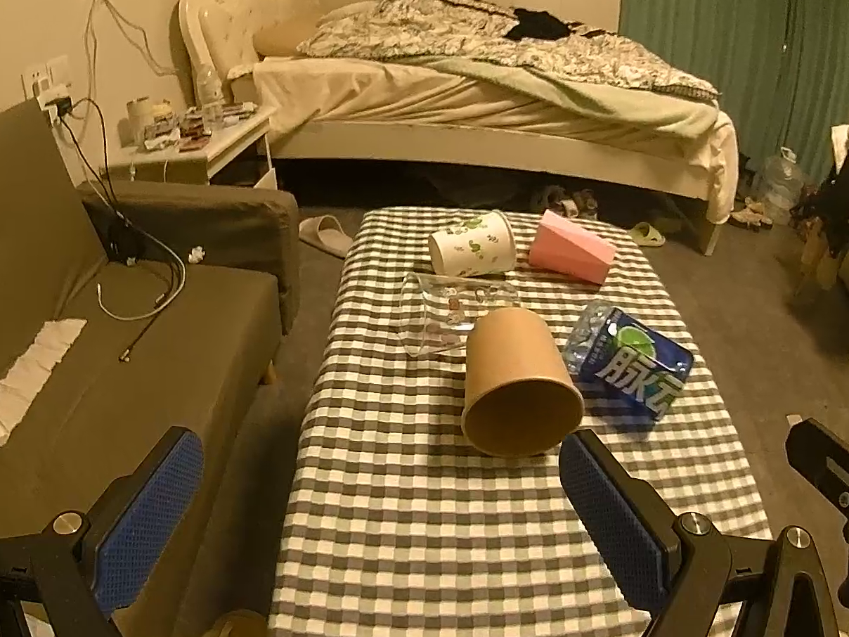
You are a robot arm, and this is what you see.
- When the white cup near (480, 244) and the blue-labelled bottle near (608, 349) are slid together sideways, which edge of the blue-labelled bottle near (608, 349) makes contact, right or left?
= left
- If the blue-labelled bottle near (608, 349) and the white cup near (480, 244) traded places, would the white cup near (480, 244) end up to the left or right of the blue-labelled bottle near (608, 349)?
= right
